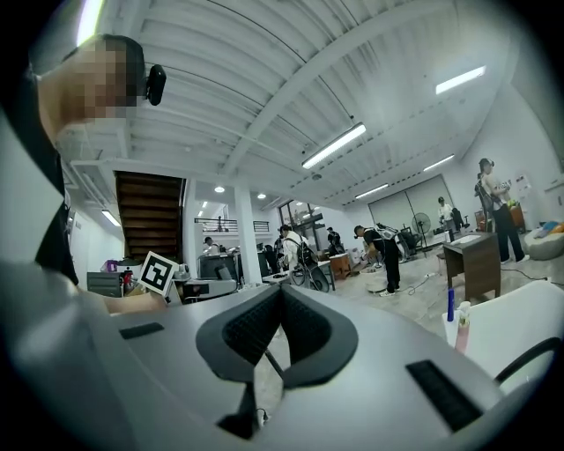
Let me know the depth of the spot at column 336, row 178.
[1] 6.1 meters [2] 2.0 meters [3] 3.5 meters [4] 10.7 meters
3
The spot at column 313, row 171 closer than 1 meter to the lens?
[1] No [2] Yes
1
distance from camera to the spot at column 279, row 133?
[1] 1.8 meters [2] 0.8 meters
1
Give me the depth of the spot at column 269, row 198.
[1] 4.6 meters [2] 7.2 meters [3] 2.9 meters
1
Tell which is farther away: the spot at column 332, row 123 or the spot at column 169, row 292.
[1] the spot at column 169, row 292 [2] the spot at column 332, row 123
2
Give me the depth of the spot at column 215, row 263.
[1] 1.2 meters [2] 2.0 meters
2
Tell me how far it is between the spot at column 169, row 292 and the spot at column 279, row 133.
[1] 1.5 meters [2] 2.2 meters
2
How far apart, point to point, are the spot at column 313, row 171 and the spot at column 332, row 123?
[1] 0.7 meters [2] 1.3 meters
2
